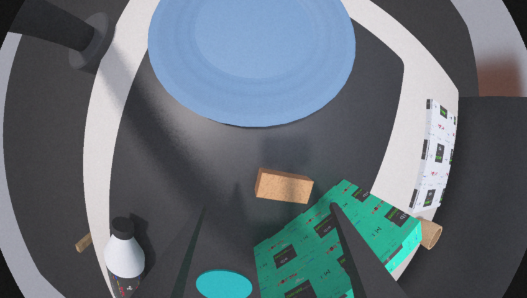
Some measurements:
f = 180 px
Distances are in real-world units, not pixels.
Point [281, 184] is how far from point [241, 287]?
190mm.
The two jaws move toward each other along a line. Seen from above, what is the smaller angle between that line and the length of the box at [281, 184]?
14 deg.
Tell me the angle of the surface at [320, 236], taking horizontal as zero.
90 deg.
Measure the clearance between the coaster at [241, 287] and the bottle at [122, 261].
80mm.
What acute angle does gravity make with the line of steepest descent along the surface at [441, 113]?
90 deg.
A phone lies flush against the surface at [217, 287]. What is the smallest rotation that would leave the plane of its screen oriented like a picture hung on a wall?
90 deg.
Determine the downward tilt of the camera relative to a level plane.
79 deg.
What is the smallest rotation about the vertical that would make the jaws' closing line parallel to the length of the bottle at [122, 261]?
68 deg.
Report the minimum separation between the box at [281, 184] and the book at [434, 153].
242mm.
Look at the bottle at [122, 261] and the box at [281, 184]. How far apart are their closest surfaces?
154mm.
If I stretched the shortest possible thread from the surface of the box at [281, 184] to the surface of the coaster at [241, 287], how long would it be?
134mm.
